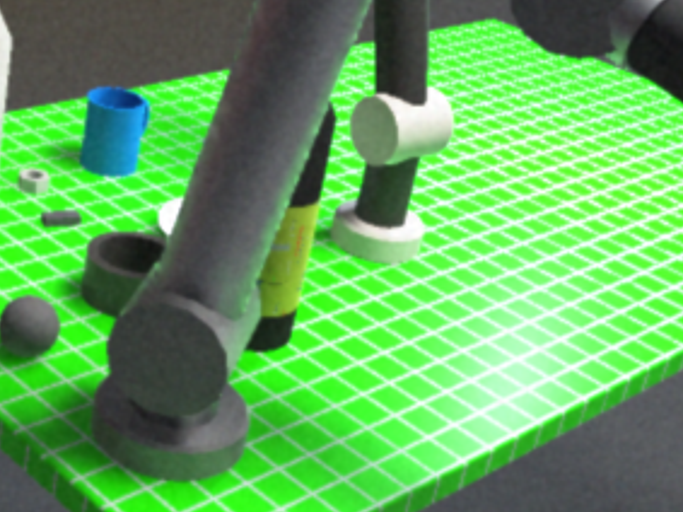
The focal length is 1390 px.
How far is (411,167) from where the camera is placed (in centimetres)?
153.9

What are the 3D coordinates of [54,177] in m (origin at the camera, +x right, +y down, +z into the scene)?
(-0.332, -0.090, 1.593)

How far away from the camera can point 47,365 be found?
4.091 feet

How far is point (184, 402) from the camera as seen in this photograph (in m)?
1.11

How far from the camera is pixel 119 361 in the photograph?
1107mm

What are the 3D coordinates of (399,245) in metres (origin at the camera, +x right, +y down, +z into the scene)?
(0.062, -0.012, 1.556)

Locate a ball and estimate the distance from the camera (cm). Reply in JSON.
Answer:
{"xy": [30, 327], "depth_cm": 121.8}

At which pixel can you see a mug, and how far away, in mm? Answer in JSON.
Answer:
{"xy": [112, 131], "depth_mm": 1596}

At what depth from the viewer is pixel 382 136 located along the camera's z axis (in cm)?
150.5

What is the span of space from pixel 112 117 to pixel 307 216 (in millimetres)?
393

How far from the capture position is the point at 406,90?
1503 mm

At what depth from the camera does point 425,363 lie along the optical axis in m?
1.39

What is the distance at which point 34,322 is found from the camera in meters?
1.22
